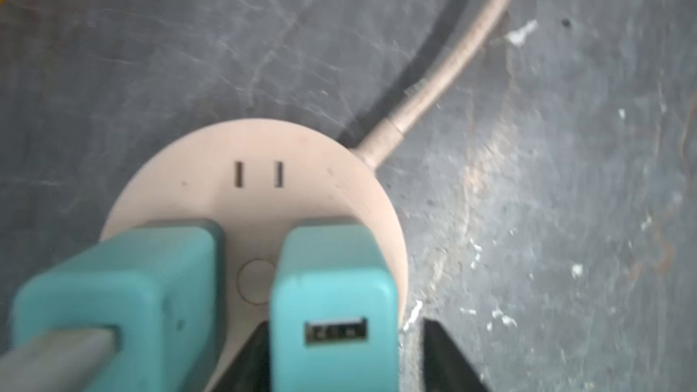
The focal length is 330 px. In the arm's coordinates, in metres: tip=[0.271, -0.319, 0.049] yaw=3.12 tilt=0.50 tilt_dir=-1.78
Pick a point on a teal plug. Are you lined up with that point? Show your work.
Teal plug: at (331, 287)
Going straight down, the gripper lands at: (348, 337)
Offset right in the picture: about -0.007 m
Offset up in the picture: about 0.025 m
Picture right, in the arm's axes = (cos(yaw), sin(yaw)) = (cos(3.12), sin(3.12)) = (-1.000, 0.022)
Picture up, in the arm's axes = (-sin(yaw), cos(yaw)) = (-0.022, -1.000)
Move = offset right * picture right + offset up * picture up = -0.007 * (-1.000, 0.022) + 0.025 * (-0.022, -1.000) = (0.006, -0.025) m
Target = tip + move = (0.271, -0.319) + (0.006, -0.025) = (0.277, -0.344) m
Distance to move = sqrt(0.006^2 + (-0.025)^2) = 0.026 m
Lined up (within 0.02 m)? 0.026 >= 0.02, so no
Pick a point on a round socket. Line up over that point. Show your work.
Round socket: at (260, 155)
Going straight down, the gripper lands at: (348, 337)
Offset right in the picture: about -0.026 m
Offset up in the picture: about 0.049 m
Picture right, in the arm's axes = (cos(yaw), sin(yaw)) = (cos(3.12), sin(3.12)) = (-1.000, 0.022)
Picture up, in the arm's axes = (-sin(yaw), cos(yaw)) = (-0.022, -1.000)
Move = offset right * picture right + offset up * picture up = -0.026 * (-1.000, 0.022) + 0.049 * (-0.022, -1.000) = (0.025, -0.050) m
Target = tip + move = (0.271, -0.319) + (0.025, -0.050) = (0.296, -0.369) m
Distance to move = sqrt(0.025^2 + (-0.050)^2) = 0.056 m
Lined up before moving (within 0.02 m)? 0.056 >= 0.02, so no
